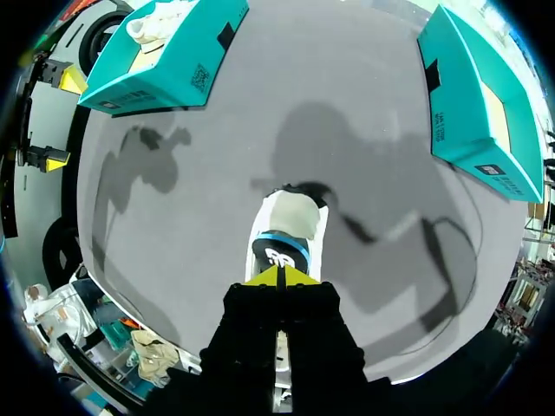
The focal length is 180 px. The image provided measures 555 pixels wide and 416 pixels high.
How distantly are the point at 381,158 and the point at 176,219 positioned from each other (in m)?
0.358

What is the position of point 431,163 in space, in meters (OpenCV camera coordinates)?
(0.250, -0.061, 0.228)

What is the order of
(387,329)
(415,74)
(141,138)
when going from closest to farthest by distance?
(415,74) < (387,329) < (141,138)

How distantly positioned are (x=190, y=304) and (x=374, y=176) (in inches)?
16.57

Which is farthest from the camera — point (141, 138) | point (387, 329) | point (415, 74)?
point (141, 138)

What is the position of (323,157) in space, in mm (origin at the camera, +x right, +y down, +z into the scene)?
(59, -61, 254)

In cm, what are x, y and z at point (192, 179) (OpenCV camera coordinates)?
(-15.0, -3.4, 28.5)

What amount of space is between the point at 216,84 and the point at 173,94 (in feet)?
0.268

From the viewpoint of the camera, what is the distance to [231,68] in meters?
0.264

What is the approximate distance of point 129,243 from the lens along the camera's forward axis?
0.323 m

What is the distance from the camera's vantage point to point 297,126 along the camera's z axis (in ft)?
0.841

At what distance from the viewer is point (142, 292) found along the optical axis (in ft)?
1.087

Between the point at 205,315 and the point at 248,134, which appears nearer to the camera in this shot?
the point at 248,134

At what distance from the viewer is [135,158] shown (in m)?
0.305

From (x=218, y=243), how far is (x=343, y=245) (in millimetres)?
198

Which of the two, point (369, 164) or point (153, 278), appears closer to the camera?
point (369, 164)

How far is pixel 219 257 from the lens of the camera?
0.942ft

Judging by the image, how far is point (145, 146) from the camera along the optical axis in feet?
0.981

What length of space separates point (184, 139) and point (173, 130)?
0.039 meters

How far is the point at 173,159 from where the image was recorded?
0.949 ft

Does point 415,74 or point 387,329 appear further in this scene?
point 387,329

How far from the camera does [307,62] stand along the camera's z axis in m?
0.246

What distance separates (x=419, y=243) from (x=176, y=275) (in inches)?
17.93
